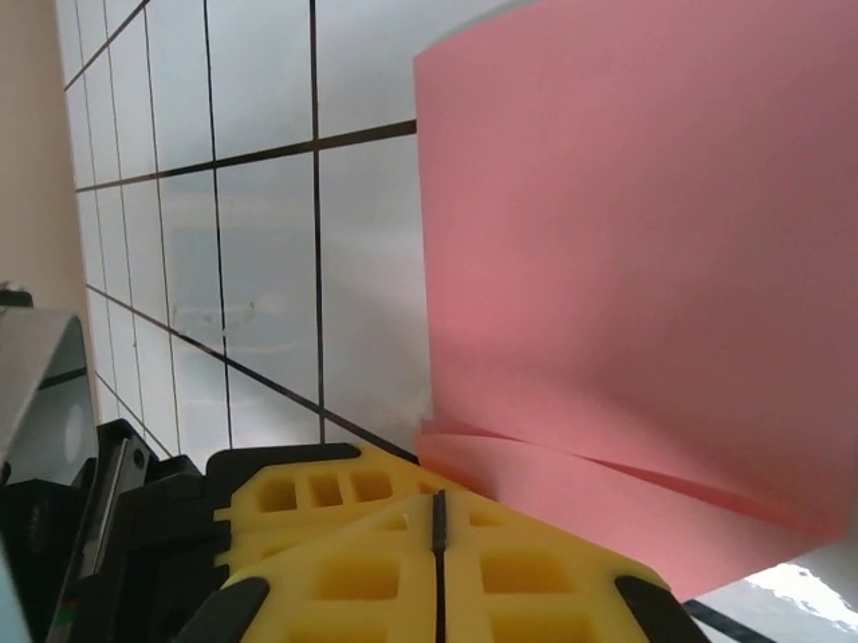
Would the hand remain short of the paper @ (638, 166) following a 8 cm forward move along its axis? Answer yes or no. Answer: no
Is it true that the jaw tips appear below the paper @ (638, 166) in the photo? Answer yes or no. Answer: Yes.
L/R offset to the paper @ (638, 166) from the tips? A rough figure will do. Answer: My estimate is 4 cm right.
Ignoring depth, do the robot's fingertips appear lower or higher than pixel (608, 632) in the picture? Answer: In the picture, the robot's fingertips appear higher than pixel (608, 632).
